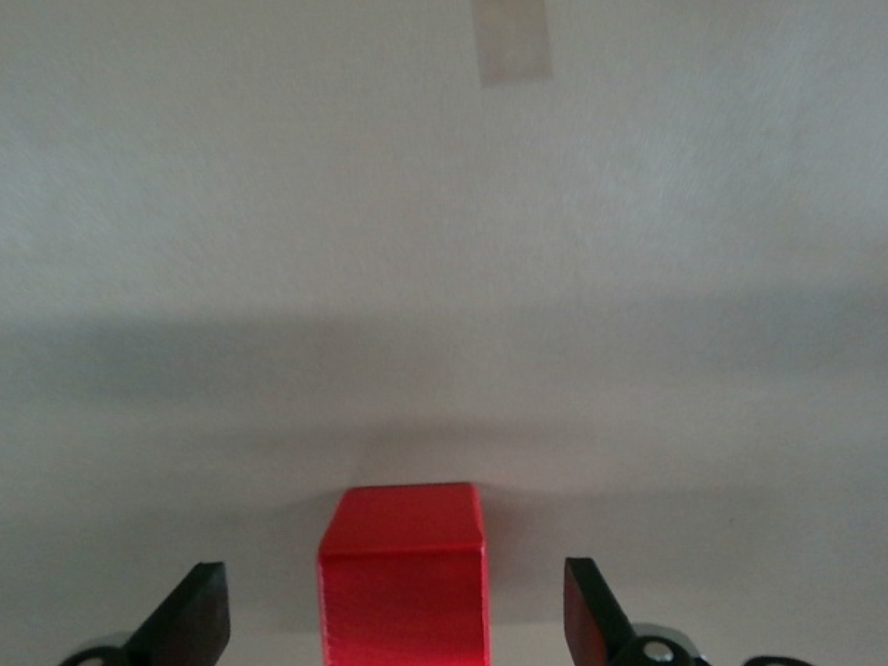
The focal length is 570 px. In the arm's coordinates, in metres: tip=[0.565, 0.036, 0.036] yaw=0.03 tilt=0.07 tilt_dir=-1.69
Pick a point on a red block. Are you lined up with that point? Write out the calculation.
Red block: pixel (403, 588)
Spot straight below the gripper: (399, 571)
Offset right in the image ~ 0.002 m
Offset up in the image ~ -0.003 m
Image right, in the arm's axes = (cos(yaw), sin(yaw)) = (cos(0.03), sin(0.03)) = (1.000, 0.030)
Image up, in the arm's axes = (-sin(yaw), cos(yaw)) = (-0.030, 1.000)
Move = offset right * image right + offset up * image up = 0.002 * (1.000, 0.030) + (-0.003) * (-0.030, 1.000) = (0.002, -0.003) m
Goal = tip + move = (0.565, 0.036) + (0.002, -0.003) = (0.567, 0.033) m
Length of the move = sqrt(0.002**2 + (-0.003)**2) = 0.004 m
Lined up (within 0.02 m)? 0.004 < 0.02, so yes
